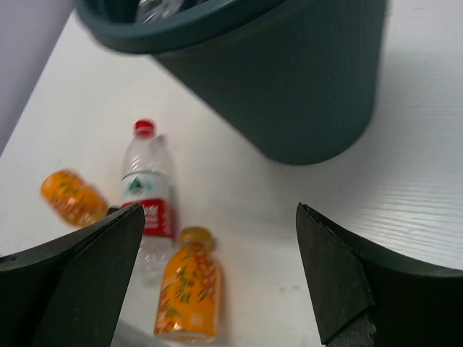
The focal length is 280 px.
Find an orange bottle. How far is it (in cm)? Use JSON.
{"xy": [187, 318], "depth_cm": 26.9}
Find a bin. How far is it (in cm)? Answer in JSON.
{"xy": [285, 68], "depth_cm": 17.3}
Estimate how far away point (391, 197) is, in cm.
28.3
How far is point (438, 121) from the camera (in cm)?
28.7
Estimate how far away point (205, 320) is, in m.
0.276
